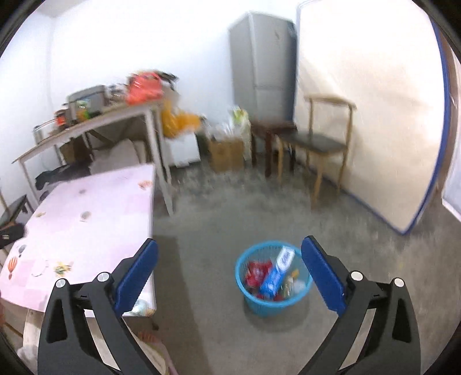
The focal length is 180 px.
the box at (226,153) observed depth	1.54 m.
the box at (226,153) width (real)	0.29 m.
